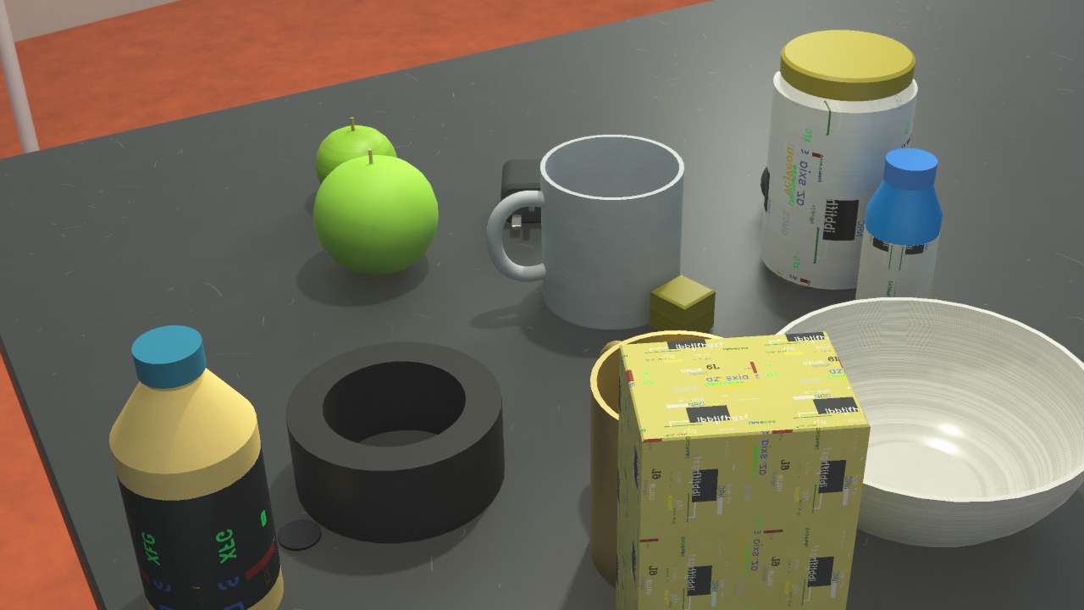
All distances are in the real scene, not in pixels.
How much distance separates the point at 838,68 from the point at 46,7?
259.3cm

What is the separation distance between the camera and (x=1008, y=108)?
1142mm

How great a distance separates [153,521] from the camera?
0.616 m

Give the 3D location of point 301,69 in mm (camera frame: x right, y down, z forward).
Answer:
(-498, -490, 2873)

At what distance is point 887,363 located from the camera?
0.784 meters

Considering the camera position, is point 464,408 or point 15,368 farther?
point 15,368

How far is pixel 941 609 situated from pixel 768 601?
135mm

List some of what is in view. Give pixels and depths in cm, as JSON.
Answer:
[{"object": "bowl", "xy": [957, 418], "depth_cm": 77.1}, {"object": "block", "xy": [682, 307], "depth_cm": 84.5}]

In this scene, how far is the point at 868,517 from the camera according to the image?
0.660 metres

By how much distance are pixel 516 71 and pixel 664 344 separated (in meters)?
0.689

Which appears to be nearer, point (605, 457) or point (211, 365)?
point (605, 457)

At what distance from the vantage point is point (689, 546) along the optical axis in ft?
1.822

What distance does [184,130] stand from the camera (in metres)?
1.137

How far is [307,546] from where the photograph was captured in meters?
0.709

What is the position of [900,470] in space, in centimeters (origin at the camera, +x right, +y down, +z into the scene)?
(19.4, 8.9, 74.8)

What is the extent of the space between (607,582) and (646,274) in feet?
0.775

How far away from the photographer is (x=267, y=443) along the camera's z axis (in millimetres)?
784

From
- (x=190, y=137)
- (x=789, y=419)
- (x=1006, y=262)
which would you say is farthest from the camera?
(x=190, y=137)
